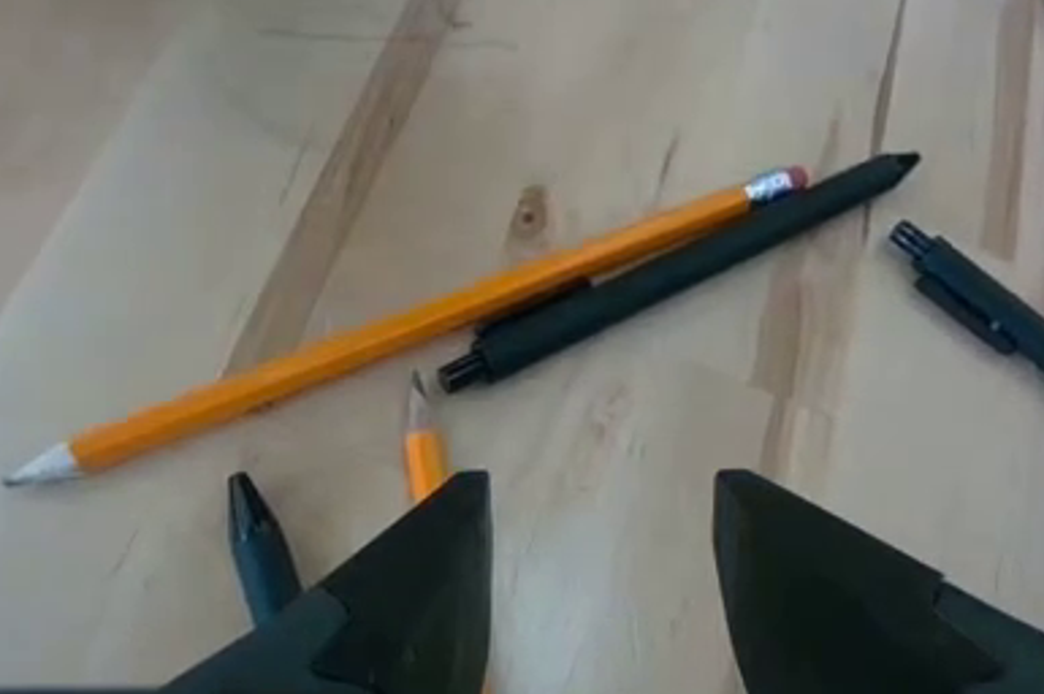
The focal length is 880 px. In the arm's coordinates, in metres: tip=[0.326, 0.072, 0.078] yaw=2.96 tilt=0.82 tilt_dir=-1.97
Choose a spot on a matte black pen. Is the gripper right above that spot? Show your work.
Matte black pen: at (557, 321)
Going straight down, the gripper lands at: (498, 606)
Error right in the image ≈ 0.011 m
Error up in the image ≈ 0.059 m
Image right, in the arm's axes = (cos(yaw), sin(yaw)) = (cos(2.96), sin(2.96)) = (-0.984, 0.181)
Image up, in the arm's axes = (-sin(yaw), cos(yaw)) = (-0.181, -0.984)
Move = error right × image right + error up × image up = 0.011 × (-0.984, 0.181) + 0.059 × (-0.181, -0.984) = (-0.022, -0.056) m
New position = tip + move = (0.326, 0.072) + (-0.022, -0.056) = (0.304, 0.016) m
Distance to move = √((-0.022)² + (-0.056)²) = 0.060 m
Lined up (within 0.02 m)? 0.060 ≥ 0.02, so no
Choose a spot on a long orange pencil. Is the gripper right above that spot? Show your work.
Long orange pencil: at (364, 345)
Going straight down, the gripper lands at: (498, 606)
Error right in the image ≈ -0.029 m
Error up in the image ≈ 0.050 m
Image right, in the arm's axes = (cos(yaw), sin(yaw)) = (cos(2.96), sin(2.96)) = (-0.984, 0.181)
Image up, in the arm's axes = (-sin(yaw), cos(yaw)) = (-0.181, -0.984)
Move = error right × image right + error up × image up = -0.029 × (-0.984, 0.181) + 0.050 × (-0.181, -0.984) = (0.019, -0.054) m
New position = tip + move = (0.326, 0.072) + (0.019, -0.054) = (0.345, 0.018) m
Distance to move = √(0.019² + (-0.054)²) = 0.057 m
Lined up (within 0.02 m)? 0.057 ≥ 0.02, so no
